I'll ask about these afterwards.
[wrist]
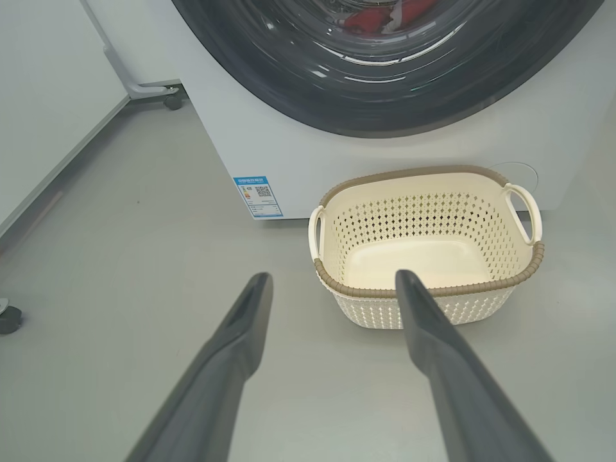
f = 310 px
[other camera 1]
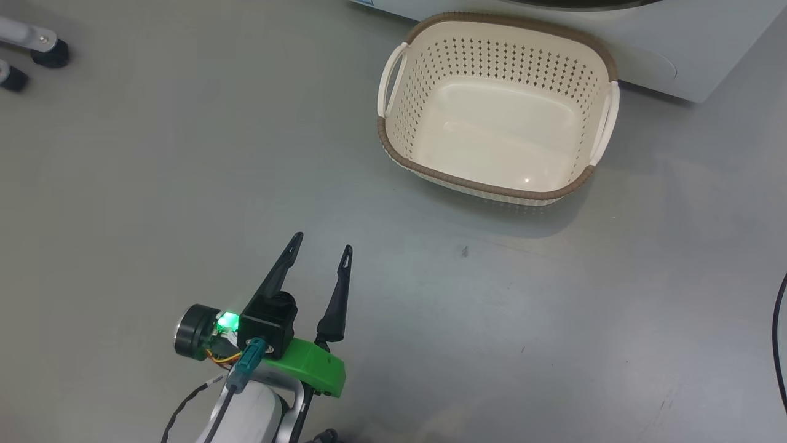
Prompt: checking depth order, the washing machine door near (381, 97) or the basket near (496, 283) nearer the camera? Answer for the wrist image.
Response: The basket.

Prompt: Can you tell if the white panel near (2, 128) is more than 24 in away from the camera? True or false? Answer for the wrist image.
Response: True.

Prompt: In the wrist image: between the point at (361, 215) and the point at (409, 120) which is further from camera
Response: The point at (361, 215).

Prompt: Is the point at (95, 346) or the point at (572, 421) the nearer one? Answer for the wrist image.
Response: The point at (572, 421).

